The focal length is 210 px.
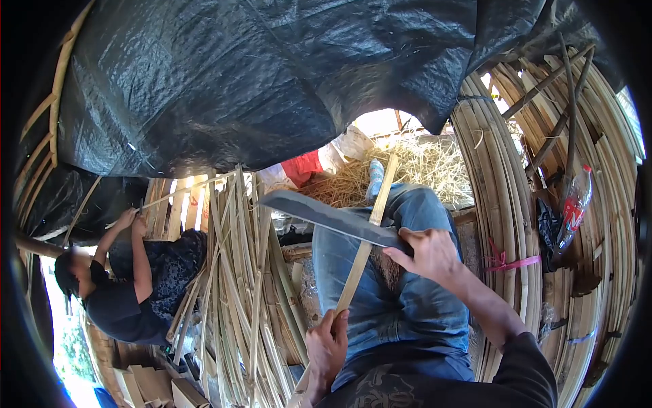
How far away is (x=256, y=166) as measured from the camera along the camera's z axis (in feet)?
2.96

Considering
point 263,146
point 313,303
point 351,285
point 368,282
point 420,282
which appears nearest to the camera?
point 351,285

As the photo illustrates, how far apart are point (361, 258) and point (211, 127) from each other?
24.96 inches

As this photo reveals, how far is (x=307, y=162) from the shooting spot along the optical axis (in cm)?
97.1

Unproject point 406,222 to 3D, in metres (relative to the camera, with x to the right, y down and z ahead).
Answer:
(0.205, 0.032, 0.545)

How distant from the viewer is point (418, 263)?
334 millimetres

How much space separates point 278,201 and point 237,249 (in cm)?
51.5

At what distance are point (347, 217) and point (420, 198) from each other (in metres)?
0.27

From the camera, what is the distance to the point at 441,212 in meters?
0.49

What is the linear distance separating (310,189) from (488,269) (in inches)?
40.44

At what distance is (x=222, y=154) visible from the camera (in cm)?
80.0

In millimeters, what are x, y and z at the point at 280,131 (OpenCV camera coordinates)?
(-179, -274, 677)

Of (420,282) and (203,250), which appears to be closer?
(420,282)

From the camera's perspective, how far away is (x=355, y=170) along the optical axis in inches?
44.50

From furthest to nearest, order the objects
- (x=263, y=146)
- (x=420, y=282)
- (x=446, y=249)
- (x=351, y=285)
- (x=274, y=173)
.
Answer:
(x=274, y=173) → (x=263, y=146) → (x=420, y=282) → (x=351, y=285) → (x=446, y=249)

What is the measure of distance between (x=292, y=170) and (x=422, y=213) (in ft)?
2.40

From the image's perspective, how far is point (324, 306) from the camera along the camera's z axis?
0.49 meters

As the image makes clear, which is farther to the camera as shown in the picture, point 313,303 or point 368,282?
point 313,303

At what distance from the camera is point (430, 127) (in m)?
0.64

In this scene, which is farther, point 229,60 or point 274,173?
point 274,173

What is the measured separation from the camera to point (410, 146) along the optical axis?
3.465ft

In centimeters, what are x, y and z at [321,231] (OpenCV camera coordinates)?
(-2.8, 5.8, 58.5)

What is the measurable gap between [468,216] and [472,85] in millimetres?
448
